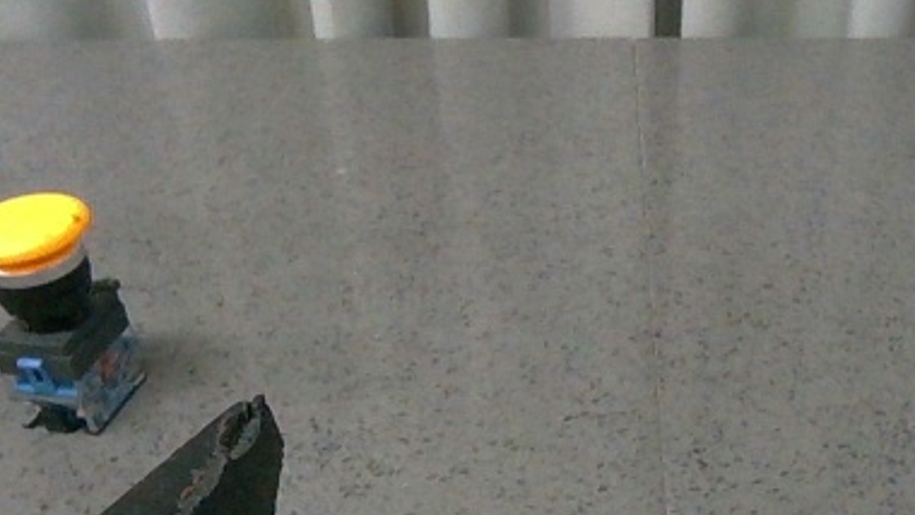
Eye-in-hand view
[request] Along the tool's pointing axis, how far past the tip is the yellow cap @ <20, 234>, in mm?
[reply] 174 millimeters
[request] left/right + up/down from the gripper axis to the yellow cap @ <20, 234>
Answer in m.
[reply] Left by 0.175 meters; down by 0.085 meters
